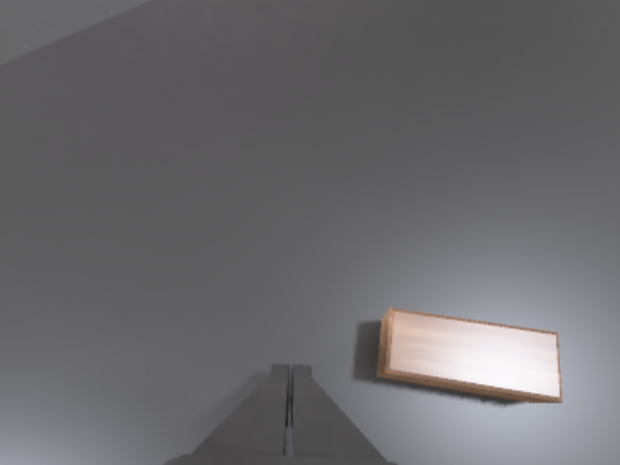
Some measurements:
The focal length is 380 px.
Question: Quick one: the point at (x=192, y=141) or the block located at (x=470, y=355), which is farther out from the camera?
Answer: the point at (x=192, y=141)

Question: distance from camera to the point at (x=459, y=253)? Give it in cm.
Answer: 16.5 centimeters

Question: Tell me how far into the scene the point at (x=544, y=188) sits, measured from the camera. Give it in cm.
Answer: 17.7 centimeters

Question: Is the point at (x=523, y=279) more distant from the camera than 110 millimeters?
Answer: yep

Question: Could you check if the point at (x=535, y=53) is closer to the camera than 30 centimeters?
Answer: yep

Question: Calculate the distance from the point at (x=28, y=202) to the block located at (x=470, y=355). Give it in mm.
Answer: 207 millimeters

